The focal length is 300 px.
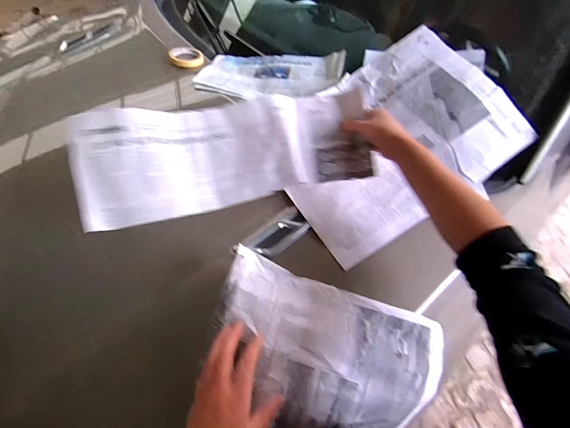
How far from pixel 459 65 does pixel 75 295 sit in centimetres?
92.8

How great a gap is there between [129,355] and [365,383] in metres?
0.378

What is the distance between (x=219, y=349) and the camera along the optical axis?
376mm

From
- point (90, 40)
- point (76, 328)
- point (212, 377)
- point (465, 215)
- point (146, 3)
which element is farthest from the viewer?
point (146, 3)

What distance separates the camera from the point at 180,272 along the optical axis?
54.2 centimetres

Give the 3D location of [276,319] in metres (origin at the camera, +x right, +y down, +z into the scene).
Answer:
(-0.013, 0.154, 0.432)

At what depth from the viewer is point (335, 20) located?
93.2cm

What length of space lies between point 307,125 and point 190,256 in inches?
12.94

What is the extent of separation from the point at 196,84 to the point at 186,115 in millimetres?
311

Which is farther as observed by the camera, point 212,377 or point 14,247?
point 14,247

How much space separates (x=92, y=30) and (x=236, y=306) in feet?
3.446

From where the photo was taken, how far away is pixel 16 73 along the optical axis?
2.852 feet

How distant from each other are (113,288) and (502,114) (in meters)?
0.866

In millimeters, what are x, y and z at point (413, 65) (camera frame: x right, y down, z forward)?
(306, -352, 704)

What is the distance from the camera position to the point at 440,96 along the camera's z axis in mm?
653

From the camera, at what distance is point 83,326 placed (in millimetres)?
503

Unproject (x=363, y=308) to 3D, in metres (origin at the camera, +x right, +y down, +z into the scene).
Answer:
(0.130, 0.157, 0.494)

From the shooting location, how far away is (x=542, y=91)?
65.8 cm

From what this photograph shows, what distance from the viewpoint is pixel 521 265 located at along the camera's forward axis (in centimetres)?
35.2

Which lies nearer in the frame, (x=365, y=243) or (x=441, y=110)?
(x=365, y=243)

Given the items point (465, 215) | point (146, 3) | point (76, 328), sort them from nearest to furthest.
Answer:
point (465, 215) < point (76, 328) < point (146, 3)

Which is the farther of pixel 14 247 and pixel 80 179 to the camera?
pixel 14 247

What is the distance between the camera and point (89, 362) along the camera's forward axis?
48.1cm
